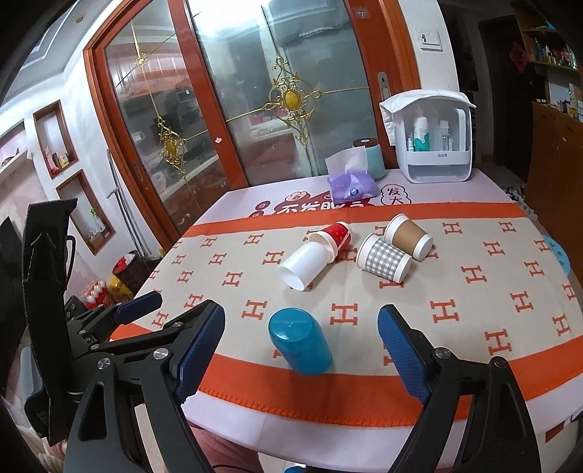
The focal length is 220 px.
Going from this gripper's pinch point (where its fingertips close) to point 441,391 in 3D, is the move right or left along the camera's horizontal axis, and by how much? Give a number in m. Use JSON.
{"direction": "right", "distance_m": 0.049}

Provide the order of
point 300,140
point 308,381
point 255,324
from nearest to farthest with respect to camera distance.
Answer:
point 308,381, point 255,324, point 300,140

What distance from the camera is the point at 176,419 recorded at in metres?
0.045

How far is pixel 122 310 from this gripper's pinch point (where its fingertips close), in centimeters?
17.1

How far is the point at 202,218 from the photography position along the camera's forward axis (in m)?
0.880

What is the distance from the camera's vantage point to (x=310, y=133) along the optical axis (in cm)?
82.6

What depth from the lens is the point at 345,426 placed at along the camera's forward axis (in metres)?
0.226

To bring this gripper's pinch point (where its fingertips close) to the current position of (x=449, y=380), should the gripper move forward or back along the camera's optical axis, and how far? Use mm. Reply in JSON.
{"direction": "back", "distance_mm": 70}

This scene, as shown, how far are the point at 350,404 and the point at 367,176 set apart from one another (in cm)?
59.9

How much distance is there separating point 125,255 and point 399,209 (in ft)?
5.755

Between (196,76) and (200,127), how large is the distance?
315 mm

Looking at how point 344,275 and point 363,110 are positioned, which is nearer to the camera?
point 344,275

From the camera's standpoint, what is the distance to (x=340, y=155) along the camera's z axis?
606 mm

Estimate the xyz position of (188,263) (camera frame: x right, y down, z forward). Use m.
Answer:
(-0.345, 0.043, 0.626)

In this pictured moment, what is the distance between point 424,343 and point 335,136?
0.894 m

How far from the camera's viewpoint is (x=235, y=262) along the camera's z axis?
570 millimetres

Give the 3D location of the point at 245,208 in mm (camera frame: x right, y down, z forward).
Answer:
(-209, -156, 818)

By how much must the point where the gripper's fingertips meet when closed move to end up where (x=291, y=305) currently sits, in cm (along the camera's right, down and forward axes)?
(-1.8, 7.0, 28.9)

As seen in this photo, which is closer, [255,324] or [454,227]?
[255,324]

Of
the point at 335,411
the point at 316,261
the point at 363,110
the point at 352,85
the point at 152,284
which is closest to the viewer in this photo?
the point at 335,411

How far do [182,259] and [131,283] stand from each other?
1109 mm

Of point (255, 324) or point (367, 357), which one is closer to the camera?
point (367, 357)

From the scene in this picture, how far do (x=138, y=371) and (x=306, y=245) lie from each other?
16.18 inches

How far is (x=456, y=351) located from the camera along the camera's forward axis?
0.254 meters

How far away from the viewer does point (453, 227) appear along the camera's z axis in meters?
0.458

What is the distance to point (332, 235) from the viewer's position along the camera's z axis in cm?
45.3

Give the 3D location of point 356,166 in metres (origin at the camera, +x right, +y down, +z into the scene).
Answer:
(0.170, -0.254, 0.636)
